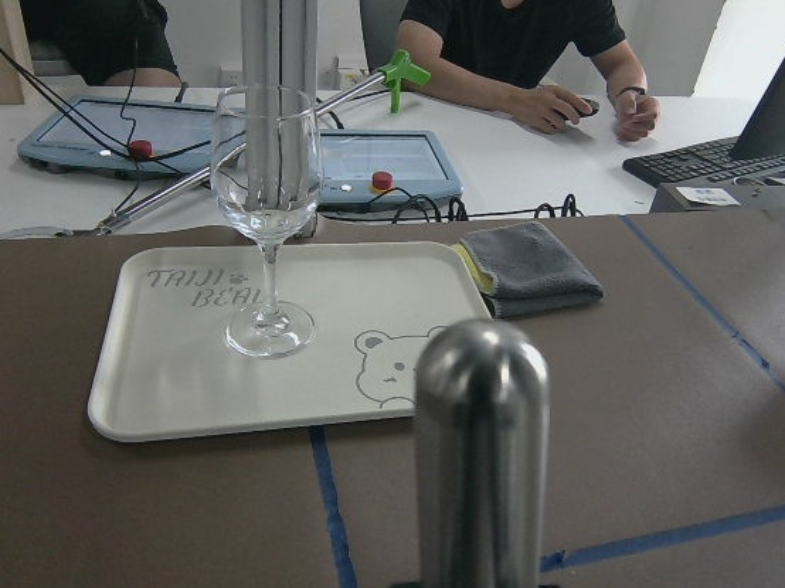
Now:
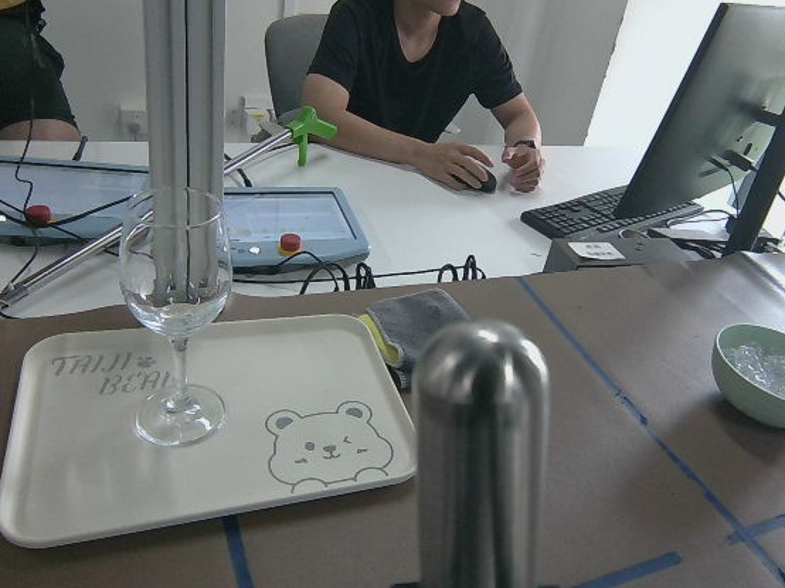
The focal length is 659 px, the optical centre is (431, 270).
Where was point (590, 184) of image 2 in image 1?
[699, 135]
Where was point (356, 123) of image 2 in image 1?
[449, 70]
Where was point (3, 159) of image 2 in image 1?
[108, 100]
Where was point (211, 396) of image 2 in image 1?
[301, 312]
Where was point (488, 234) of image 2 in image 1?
[587, 180]
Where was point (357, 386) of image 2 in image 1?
[449, 312]
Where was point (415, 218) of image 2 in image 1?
[510, 164]
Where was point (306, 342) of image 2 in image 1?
[397, 267]
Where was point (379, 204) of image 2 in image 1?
[472, 149]
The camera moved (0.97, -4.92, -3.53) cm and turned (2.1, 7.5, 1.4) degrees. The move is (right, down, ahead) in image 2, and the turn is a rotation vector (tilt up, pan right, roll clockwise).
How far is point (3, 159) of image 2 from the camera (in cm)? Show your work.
Same point in image 1: (108, 100)
Lens distortion: small
Without the rotation = (108, 100) rotated by (-2.1, -7.5, -1.4) degrees = (-8, 123)
Disparity in y = 123 - 159 = -36 px
Pixels from centre = 123 - 270 = -147 px
Depth = (focal length * move down - pixels from centre * move ahead) / disparity = (659 * (-4.92) - (-147) * (-3.53)) / (-36) = (-3242.28 - 518.91) / (-36) = -3761.19 / (-36) = 104.5 cm
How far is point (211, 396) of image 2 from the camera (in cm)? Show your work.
Same point in image 1: (301, 312)
Lens distortion: small
Without the rotation = (301, 312) rotated by (-2.1, -7.5, -1.4) degrees = (209, 343)
Disparity in y = 343 - 396 = -53 px
Pixels from centre = 343 - 270 = 73 px
Depth = (focal length * move down - pixels from centre * move ahead) / disparity = (659 * (-4.92) - 73 * (-3.53)) / (-53) = (-3242.28 - (-257.69)) / (-53) = -2984.59 / (-53) = 56.3 cm
